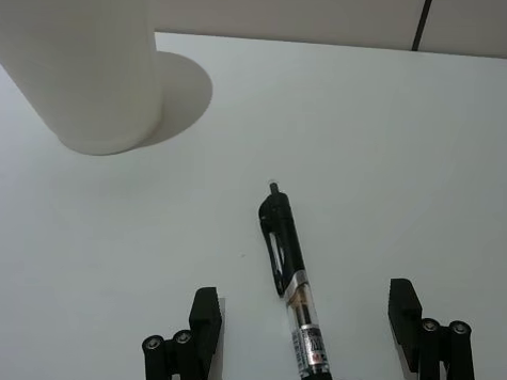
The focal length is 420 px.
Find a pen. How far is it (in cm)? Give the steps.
Location: (276, 219)
Edges: (270, 194), (314, 374)
Apparent span = sqrt((314 - 270)**2 + (374 - 194)**2) = 185 px
True span ~ 8.5 cm
Depth = focal length * true span / apparent span = 420 * 8.5 / 185 = 19.3 cm
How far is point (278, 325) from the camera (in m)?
0.19
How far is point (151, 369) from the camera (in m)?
0.13
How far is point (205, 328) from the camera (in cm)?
14.9
